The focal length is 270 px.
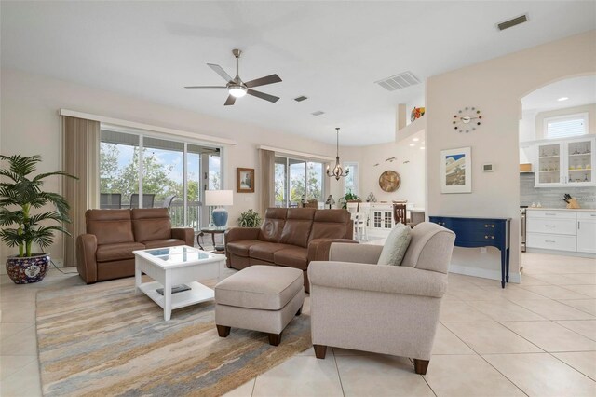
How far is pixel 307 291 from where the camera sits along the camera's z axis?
302 cm

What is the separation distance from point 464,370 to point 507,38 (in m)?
3.44

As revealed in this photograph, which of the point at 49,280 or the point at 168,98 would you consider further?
the point at 168,98

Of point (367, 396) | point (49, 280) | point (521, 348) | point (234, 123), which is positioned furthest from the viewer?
point (234, 123)

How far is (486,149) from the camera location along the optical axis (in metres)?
3.58

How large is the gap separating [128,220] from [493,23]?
520 centimetres

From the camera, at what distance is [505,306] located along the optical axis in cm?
265

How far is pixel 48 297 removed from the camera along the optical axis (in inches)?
112

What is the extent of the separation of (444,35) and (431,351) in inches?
122

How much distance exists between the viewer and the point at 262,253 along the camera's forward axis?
11.1 ft

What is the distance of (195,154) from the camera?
19.1ft

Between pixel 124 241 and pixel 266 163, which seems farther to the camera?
pixel 266 163

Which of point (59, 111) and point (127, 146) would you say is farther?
point (127, 146)

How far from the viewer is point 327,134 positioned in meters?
7.52

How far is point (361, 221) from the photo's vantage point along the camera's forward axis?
6.93m

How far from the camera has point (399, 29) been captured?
2.83 metres

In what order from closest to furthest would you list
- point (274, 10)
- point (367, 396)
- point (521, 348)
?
1. point (367, 396)
2. point (521, 348)
3. point (274, 10)

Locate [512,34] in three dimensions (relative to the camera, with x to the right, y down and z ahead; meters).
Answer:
(2.36, -1.80, 2.97)

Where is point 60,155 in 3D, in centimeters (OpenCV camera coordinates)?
(-358, -65, 409)

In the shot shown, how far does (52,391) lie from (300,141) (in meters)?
7.04

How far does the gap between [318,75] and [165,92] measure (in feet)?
8.55

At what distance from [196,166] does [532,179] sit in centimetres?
701

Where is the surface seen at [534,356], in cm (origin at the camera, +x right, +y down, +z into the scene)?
(158, 106, 181)
